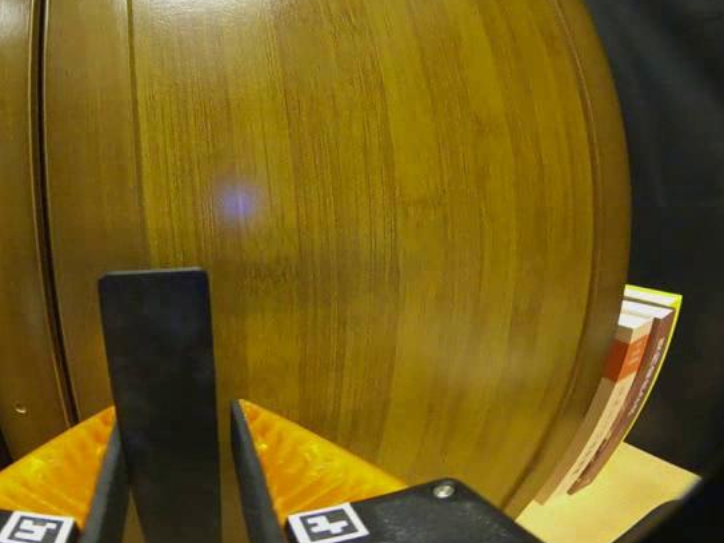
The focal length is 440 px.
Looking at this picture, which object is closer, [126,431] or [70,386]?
[126,431]

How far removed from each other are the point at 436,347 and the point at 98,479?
14.4 cm

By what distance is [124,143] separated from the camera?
12.1 centimetres

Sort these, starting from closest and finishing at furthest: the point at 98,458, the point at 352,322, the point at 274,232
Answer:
1. the point at 98,458
2. the point at 274,232
3. the point at 352,322

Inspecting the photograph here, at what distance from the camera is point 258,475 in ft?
0.340

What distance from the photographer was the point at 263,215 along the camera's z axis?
147 millimetres

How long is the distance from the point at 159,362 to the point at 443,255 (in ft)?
0.393

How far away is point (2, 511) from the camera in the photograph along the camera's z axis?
0.058 meters

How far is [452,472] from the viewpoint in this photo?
22.1cm

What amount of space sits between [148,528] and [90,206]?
0.139 m

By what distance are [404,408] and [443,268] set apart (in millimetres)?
73

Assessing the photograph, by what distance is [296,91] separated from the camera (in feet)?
0.466

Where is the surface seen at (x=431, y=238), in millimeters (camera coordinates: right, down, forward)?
(29, -14, 175)

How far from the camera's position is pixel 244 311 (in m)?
0.152

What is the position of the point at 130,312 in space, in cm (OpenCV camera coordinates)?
(-6.3, 1.5, 10.6)

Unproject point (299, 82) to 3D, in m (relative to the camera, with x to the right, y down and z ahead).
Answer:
(-0.019, -0.078, 0.142)

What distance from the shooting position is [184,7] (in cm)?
11.9

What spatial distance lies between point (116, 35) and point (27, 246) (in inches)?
3.75

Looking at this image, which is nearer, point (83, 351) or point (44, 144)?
point (44, 144)

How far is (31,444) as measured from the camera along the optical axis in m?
0.127

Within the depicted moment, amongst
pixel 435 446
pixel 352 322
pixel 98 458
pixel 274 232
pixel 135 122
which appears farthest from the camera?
pixel 435 446

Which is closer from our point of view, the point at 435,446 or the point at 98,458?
the point at 98,458

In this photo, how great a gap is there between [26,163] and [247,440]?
0.131 meters
